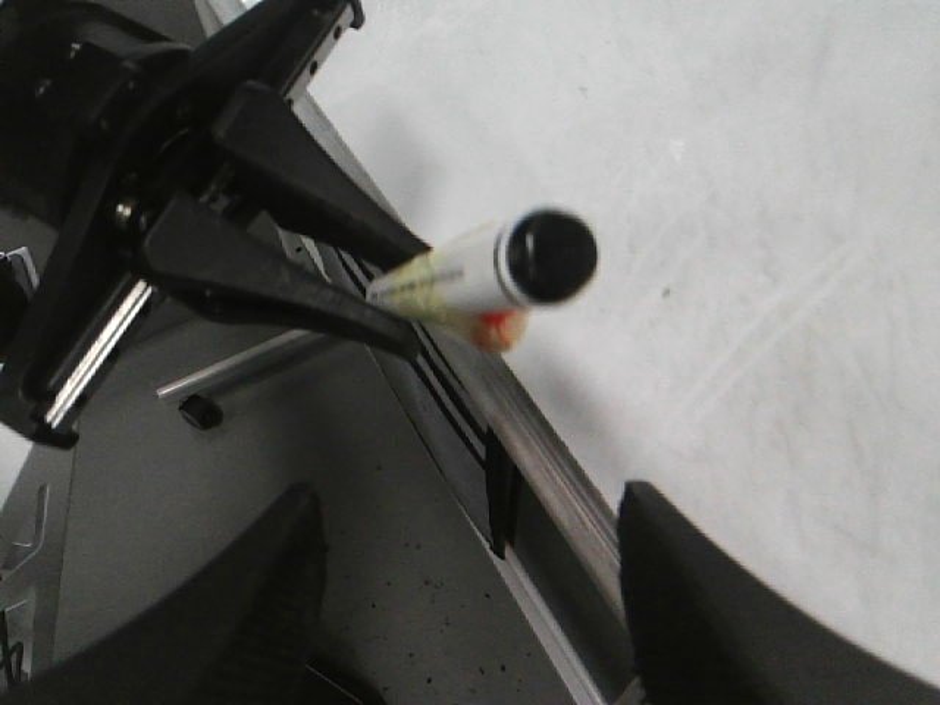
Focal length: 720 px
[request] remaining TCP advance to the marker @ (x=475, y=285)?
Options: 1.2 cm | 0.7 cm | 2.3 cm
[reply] 2.3 cm
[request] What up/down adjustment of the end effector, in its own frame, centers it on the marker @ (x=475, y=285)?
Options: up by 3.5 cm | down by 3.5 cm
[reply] up by 3.5 cm
